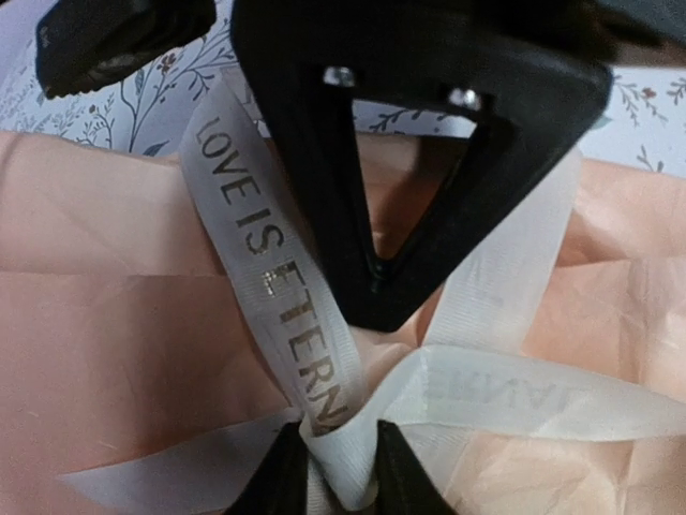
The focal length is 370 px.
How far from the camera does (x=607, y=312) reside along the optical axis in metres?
0.083

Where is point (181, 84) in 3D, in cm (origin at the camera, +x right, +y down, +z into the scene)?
(-9.0, -9.6, 18.0)

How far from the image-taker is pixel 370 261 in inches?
3.40

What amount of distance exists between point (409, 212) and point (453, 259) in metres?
0.026

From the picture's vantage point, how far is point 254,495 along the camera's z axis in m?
0.059

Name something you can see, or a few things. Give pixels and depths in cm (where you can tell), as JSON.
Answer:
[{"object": "ribbon", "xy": [252, 230], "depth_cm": 9.3}, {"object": "paper", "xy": [108, 355]}]

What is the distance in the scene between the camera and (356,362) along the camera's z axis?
0.091 metres

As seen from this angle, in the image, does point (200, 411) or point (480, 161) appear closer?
point (480, 161)

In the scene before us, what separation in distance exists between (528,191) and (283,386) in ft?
0.256

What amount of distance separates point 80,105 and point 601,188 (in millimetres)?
310

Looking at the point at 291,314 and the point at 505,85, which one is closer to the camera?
the point at 505,85

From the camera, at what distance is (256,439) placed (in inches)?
3.70

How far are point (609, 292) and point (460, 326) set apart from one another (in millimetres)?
46

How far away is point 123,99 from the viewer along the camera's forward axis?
0.194 meters

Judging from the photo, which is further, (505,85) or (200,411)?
(200,411)

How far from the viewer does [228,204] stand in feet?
0.314

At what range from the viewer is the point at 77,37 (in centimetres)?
6.3

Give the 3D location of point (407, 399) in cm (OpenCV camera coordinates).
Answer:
(1.8, 3.9, 9.1)
